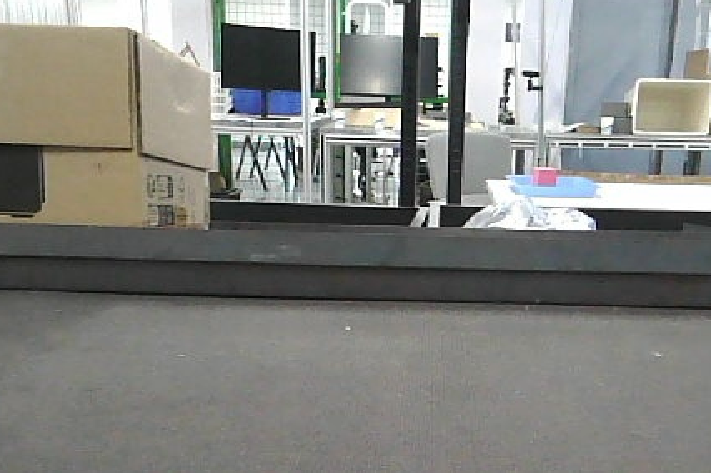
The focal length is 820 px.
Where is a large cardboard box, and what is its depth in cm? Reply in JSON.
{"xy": [44, 125], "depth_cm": 90.1}
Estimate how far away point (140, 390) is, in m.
0.648
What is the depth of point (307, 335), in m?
0.795
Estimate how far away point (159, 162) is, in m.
0.971
